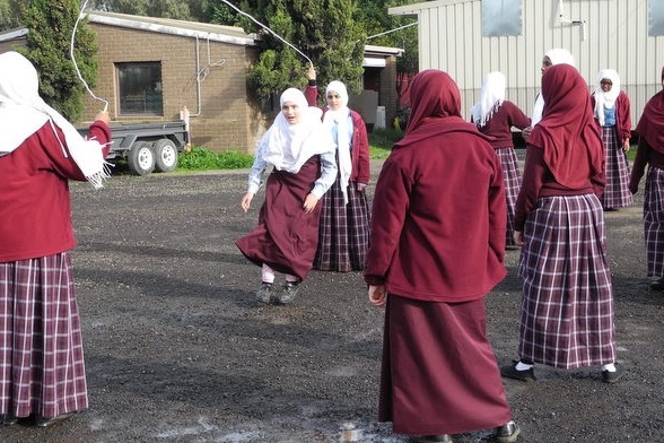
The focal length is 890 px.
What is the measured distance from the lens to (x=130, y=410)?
4.66 metres

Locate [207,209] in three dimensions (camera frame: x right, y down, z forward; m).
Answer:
(-1.81, -0.17, 12.92)

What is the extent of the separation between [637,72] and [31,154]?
18054 mm

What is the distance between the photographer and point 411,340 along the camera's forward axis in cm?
391

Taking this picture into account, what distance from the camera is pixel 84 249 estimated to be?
984 cm

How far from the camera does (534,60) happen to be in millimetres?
20353

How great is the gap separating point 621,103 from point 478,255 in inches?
314

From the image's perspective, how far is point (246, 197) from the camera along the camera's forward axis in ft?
22.7

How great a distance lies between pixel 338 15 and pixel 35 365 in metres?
17.6

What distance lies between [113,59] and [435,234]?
63.9ft

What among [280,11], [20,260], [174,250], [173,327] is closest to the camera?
[20,260]

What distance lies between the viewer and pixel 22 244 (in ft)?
13.8

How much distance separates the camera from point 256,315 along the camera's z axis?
6681mm

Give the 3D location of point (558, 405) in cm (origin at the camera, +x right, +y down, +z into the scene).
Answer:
(117, 95, 464)

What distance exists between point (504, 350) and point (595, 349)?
33.4 inches

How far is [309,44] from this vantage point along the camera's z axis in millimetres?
21363

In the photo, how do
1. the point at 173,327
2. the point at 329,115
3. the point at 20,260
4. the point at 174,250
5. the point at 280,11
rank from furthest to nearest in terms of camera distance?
the point at 280,11
the point at 174,250
the point at 329,115
the point at 173,327
the point at 20,260

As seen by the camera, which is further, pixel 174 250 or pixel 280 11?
pixel 280 11

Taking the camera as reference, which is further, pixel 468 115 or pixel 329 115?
pixel 468 115

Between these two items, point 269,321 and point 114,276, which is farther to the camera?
point 114,276

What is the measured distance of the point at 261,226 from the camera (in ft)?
22.6

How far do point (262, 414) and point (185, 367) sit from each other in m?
0.98

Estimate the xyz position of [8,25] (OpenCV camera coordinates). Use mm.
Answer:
(-17081, -10343, 46880)
